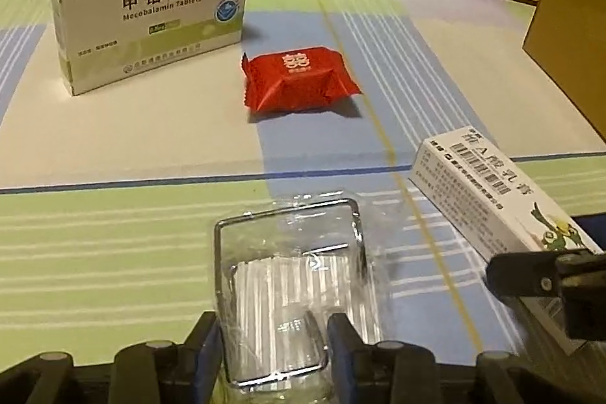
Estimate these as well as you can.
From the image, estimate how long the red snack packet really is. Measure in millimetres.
60
